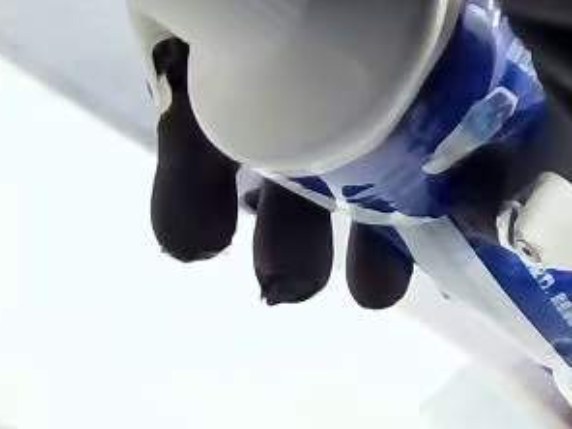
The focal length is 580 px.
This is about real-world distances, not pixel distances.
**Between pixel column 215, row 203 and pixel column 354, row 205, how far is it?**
1.1 inches

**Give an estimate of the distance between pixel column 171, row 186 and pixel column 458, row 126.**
2.2 inches

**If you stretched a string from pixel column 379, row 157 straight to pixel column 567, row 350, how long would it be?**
3.5 inches

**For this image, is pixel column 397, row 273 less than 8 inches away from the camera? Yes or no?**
yes

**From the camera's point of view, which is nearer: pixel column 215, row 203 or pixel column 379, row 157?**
pixel column 379, row 157

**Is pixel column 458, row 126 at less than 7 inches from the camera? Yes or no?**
yes

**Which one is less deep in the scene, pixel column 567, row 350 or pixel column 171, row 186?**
pixel column 171, row 186

